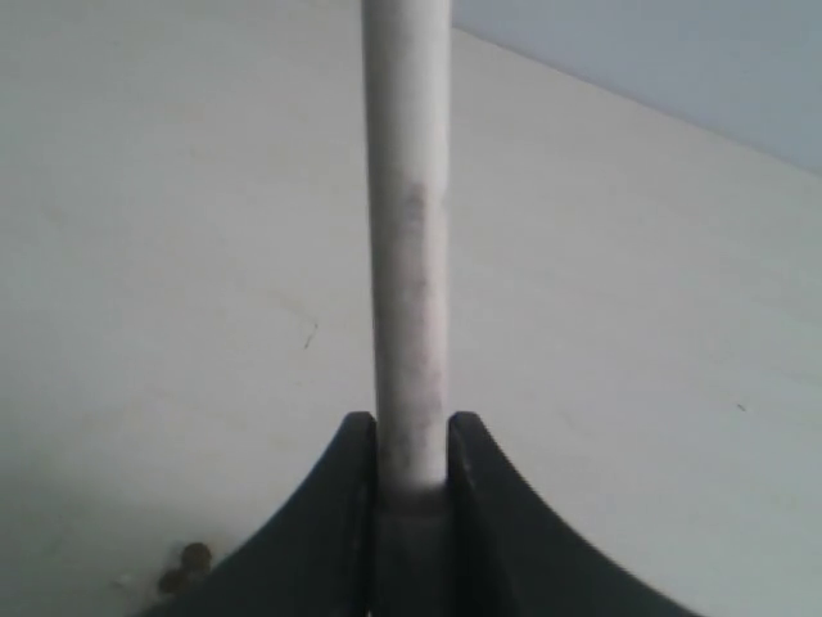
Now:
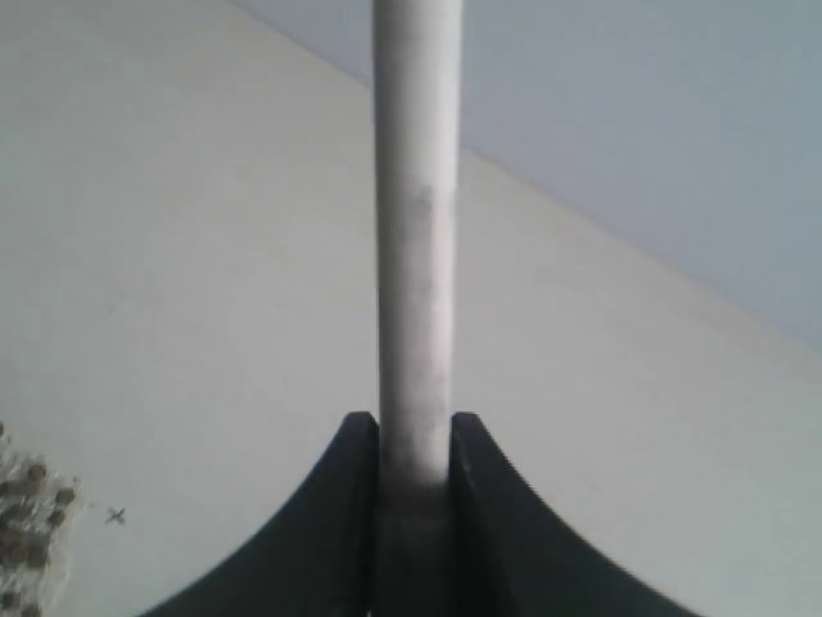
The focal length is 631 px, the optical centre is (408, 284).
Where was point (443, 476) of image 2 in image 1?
moved
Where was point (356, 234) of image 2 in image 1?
[569, 215]
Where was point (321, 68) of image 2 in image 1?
[454, 44]
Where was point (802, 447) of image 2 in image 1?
out of view
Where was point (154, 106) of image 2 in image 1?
[286, 94]
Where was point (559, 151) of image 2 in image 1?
[772, 87]
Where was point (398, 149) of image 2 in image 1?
moved
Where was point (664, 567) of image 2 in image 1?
out of view
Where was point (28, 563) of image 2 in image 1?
out of view
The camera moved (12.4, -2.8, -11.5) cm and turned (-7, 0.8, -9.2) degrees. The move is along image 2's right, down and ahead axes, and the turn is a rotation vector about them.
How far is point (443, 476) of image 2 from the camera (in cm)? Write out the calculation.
In image 1: it moved, so can't triangulate
Depth ≈ 9.3 cm
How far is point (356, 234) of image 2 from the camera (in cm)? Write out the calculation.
In image 1: (569, 215)
Lens distortion: small
Without the rotation = (569, 215) rotated by (7, -0.8, 9.2) degrees = (578, 163)
Shift in x = 578 - 356 = 222 px
Pixels from centre = 578 - 408 = 170 px
Depth = (focal length · move right - pixels from centre · move ahead) / shift = (631 · 12.4 - 170 · (-11.5)) / 222 = (7824.4 - (-1955)) / 222 = 9779.4 / 222 = 44.1 cm
